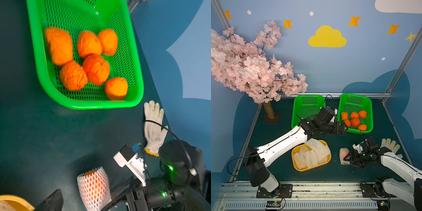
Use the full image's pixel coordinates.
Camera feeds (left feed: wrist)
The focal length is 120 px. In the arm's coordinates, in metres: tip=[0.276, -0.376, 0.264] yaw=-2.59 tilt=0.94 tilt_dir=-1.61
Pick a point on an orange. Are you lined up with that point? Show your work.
Orange: pixel (90, 173)
Where the gripper would land if it went straight down: (58, 167)
Gap right in the image ≈ 0.059 m
Gap up in the image ≈ -0.013 m
Image right, in the arm's axes = (cos(yaw), sin(yaw)) = (cos(-2.59), sin(-2.59)) = (-0.852, -0.524)
Image up, in the arm's axes = (-sin(yaw), cos(yaw)) = (0.524, -0.852)
Move = gap right * image right + gap up * image up = 0.059 * (-0.852, -0.524) + (-0.013) * (0.524, -0.852) = (-0.057, -0.020) m
Goal = tip + move = (0.276, -0.376) + (-0.057, -0.020) = (0.219, -0.396) m
Length of the move = sqrt((-0.057)^2 + (-0.020)^2) = 0.060 m
Lined up (within 0.02 m)? 0.060 >= 0.02, so no
